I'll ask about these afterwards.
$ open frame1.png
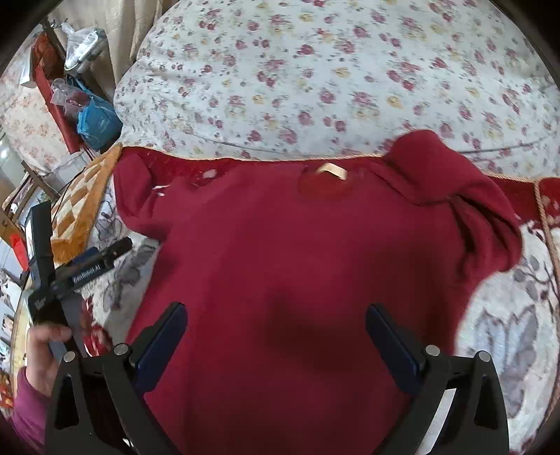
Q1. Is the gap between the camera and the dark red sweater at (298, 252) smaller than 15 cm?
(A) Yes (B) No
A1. (B) No

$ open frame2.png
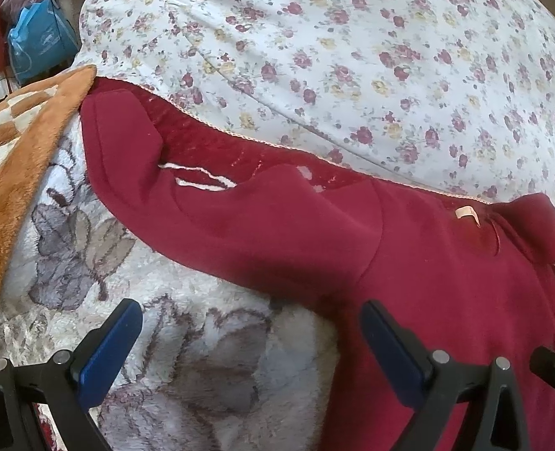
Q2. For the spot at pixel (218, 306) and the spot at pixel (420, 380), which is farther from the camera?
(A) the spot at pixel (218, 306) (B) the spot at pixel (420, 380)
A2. (A) the spot at pixel (218, 306)

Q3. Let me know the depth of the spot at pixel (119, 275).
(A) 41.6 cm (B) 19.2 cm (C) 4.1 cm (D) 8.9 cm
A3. (B) 19.2 cm

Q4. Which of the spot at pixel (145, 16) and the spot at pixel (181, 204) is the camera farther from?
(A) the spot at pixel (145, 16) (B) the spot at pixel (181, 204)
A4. (A) the spot at pixel (145, 16)

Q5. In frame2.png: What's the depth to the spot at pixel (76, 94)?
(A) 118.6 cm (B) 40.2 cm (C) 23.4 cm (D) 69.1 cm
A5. (C) 23.4 cm

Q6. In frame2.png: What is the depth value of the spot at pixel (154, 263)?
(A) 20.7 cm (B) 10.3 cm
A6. (A) 20.7 cm

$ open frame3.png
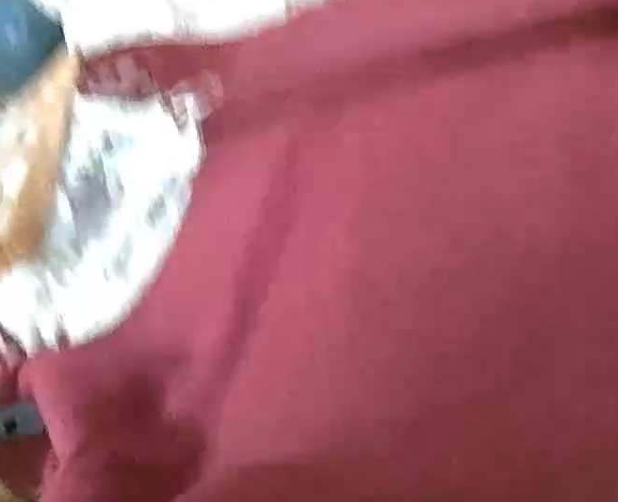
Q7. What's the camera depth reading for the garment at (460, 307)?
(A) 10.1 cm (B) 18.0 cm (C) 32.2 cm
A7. (B) 18.0 cm

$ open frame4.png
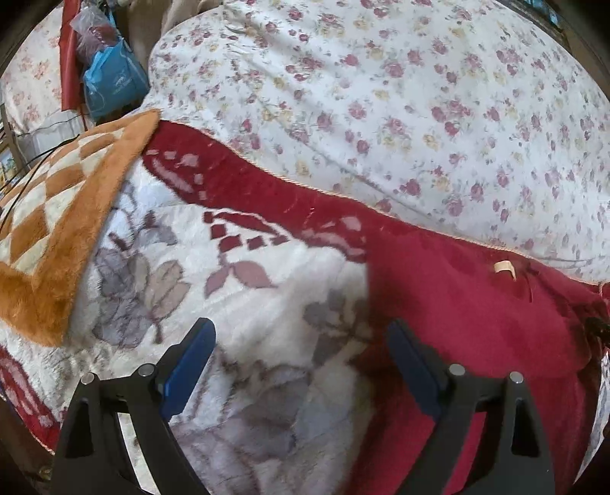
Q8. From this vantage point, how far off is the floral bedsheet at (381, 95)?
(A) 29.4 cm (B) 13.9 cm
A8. (A) 29.4 cm

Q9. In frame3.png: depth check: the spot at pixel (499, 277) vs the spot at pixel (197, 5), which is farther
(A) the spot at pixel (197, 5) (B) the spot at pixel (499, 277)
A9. (A) the spot at pixel (197, 5)

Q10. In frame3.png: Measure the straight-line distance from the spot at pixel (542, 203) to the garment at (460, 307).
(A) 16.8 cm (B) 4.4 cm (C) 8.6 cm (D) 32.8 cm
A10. (B) 4.4 cm

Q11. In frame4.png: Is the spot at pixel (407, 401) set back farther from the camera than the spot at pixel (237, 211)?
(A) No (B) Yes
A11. (A) No

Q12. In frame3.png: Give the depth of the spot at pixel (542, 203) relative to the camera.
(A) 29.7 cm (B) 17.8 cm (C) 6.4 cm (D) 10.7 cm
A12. (B) 17.8 cm

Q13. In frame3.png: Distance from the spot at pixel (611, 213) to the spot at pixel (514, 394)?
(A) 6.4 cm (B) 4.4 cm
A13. (A) 6.4 cm

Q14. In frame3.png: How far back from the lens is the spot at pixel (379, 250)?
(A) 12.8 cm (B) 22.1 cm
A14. (B) 22.1 cm

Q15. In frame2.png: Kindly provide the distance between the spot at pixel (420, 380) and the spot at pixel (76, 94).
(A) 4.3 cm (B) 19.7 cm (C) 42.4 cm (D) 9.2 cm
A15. (C) 42.4 cm

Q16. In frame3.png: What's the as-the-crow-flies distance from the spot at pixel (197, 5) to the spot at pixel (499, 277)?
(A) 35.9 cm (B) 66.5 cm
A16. (B) 66.5 cm

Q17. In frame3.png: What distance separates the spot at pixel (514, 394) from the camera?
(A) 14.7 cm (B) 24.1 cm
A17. (A) 14.7 cm

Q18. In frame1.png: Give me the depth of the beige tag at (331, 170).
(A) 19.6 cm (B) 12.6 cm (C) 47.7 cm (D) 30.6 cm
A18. (D) 30.6 cm

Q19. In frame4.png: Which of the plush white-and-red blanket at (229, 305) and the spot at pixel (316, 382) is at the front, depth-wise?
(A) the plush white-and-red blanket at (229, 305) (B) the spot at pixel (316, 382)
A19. (B) the spot at pixel (316, 382)

